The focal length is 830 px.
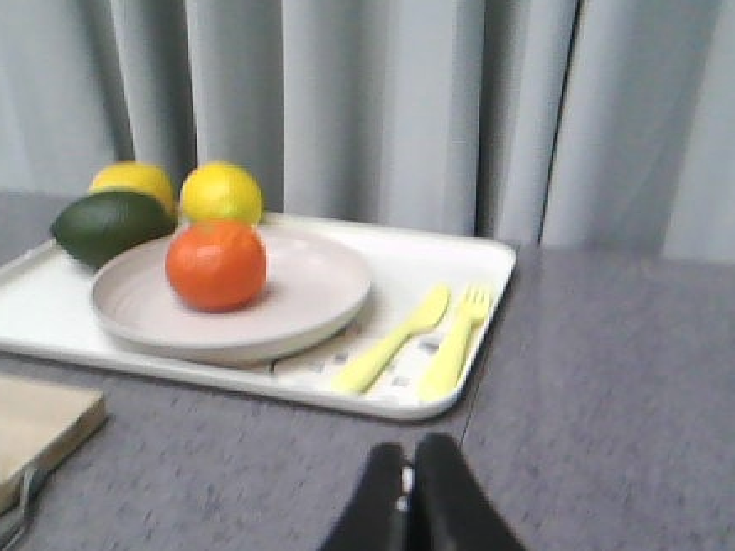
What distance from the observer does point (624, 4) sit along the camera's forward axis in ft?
2.123

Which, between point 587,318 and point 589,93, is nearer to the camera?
point 587,318

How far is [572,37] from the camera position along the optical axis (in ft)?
2.243

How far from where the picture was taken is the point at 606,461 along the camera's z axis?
0.453 metres

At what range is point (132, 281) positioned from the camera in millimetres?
634

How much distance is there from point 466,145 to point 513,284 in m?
0.145

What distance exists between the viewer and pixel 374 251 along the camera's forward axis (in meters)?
0.720

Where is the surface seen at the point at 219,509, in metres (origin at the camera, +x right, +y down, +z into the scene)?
(-0.073, 0.117, 0.418)

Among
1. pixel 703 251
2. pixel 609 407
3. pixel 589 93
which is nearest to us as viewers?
pixel 609 407

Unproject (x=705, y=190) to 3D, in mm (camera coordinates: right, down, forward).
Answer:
(298, -75, 721)

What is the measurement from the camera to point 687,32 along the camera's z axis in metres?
0.676

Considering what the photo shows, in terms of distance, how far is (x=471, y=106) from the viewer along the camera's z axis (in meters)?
0.719

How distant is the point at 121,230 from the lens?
0.646 m

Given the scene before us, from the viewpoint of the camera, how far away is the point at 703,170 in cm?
71.6

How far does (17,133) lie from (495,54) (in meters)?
0.485

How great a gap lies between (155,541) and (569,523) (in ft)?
0.655

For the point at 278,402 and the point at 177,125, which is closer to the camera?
the point at 278,402

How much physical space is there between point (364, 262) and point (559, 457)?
0.820 feet

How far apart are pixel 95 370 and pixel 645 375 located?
357 millimetres

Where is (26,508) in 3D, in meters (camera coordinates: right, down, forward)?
(-0.166, 0.113, 0.415)

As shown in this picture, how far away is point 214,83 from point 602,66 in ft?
1.160

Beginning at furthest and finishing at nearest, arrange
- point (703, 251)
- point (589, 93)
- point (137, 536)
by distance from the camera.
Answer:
1. point (703, 251)
2. point (589, 93)
3. point (137, 536)

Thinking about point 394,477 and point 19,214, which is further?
point 19,214
